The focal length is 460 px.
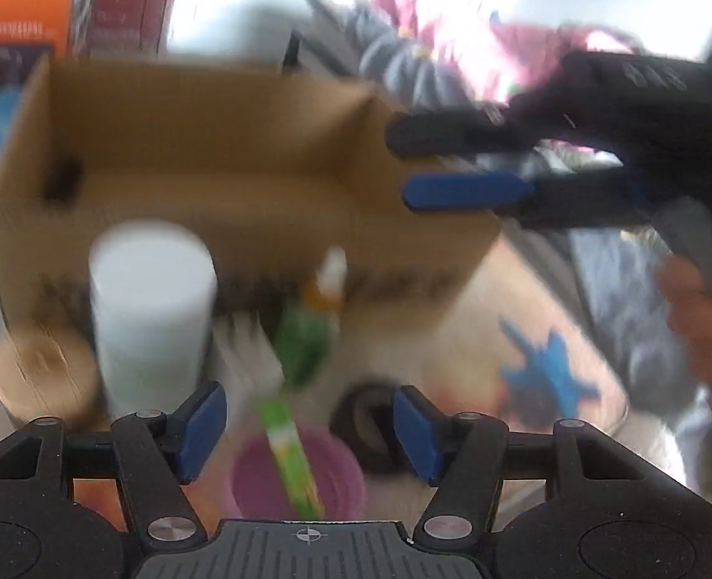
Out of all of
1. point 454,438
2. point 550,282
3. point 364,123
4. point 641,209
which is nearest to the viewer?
point 454,438

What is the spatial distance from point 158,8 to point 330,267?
194.7 cm

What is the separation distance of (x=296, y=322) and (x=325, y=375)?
0.241 feet

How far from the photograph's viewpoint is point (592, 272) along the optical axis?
486mm

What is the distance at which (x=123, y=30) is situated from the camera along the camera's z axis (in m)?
1.562

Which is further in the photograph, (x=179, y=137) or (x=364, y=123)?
(x=364, y=123)

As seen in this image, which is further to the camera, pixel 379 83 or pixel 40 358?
pixel 379 83

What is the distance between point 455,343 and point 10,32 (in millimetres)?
1267

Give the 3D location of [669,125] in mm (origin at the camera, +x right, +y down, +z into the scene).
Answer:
(93, -47, 108)

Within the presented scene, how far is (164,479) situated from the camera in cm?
7.2

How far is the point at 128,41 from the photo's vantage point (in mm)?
1608

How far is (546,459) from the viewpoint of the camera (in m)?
0.088

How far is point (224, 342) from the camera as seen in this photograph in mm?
221

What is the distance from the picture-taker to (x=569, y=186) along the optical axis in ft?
0.588

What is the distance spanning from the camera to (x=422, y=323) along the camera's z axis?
1.015 ft

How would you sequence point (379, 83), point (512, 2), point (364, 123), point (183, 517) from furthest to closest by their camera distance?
point (512, 2) > point (379, 83) > point (364, 123) > point (183, 517)

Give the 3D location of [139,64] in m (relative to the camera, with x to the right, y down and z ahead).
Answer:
(-0.160, -0.171, 0.296)

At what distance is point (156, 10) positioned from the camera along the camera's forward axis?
156.3cm

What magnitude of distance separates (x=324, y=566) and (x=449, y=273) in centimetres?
23.3

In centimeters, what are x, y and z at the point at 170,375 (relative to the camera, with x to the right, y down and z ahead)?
(-7.0, 3.3, 16.5)

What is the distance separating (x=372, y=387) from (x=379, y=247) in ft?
0.326

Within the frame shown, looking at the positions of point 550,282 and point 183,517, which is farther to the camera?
point 550,282

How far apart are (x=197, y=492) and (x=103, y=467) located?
0.140 meters
